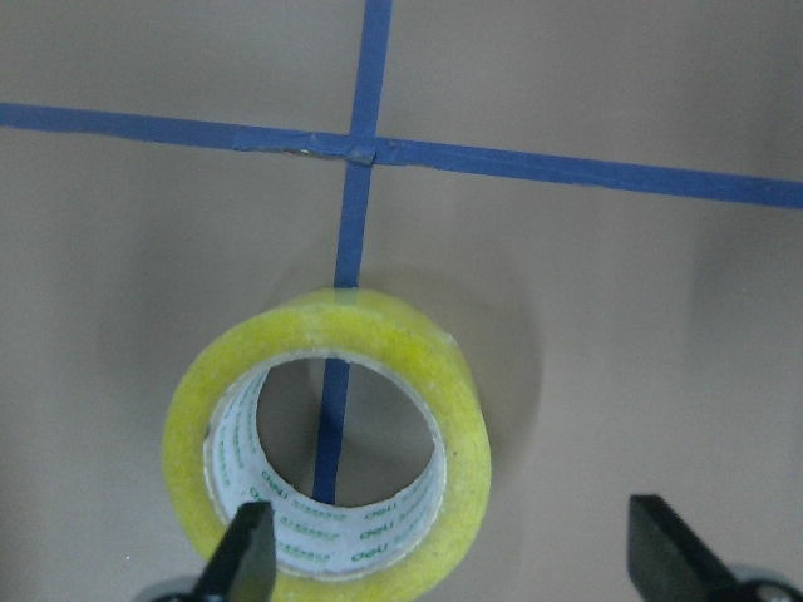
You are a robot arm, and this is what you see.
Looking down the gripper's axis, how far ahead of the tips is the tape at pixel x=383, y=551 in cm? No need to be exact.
5 cm
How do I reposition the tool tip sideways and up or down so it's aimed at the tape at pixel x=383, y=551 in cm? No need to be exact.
2 cm to the left and 4 cm down
